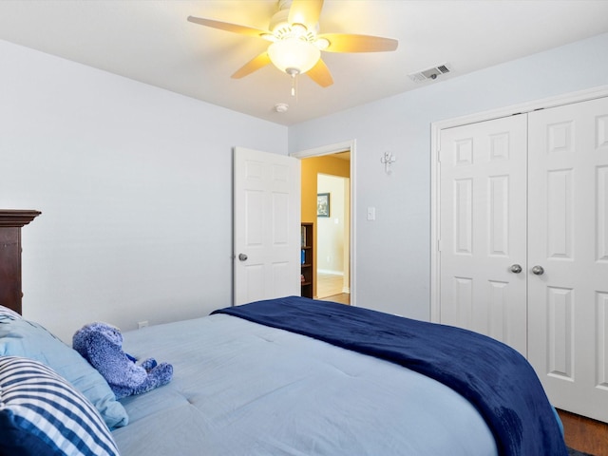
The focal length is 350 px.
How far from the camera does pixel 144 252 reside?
2902mm

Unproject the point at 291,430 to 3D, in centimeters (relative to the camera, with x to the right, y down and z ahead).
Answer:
(-3, 52, 89)

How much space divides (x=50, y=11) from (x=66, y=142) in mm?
870

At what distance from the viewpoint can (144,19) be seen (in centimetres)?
200

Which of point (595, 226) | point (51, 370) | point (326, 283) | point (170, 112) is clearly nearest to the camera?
point (51, 370)

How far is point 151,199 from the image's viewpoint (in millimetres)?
2953

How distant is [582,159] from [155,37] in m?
2.80

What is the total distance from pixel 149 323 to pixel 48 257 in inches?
35.6

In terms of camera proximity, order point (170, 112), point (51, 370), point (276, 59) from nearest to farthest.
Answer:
point (51, 370) < point (276, 59) < point (170, 112)

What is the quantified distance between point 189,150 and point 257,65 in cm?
136

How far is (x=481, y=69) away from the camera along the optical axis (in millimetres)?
2623

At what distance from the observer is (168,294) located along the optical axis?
3039mm

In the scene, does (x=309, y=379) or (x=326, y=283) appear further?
(x=326, y=283)

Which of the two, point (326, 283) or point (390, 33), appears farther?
point (326, 283)

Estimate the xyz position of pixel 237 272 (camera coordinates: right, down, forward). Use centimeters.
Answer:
(-65, 43, 342)

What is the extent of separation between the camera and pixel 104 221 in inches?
106

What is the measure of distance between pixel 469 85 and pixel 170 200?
263 centimetres

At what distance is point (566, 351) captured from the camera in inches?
89.9

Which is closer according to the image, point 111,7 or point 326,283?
point 111,7

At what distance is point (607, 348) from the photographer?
2.14 meters

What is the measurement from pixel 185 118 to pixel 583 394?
365 centimetres

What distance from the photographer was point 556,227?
7.61ft

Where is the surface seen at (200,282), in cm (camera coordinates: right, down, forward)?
(-96, 51, 326)
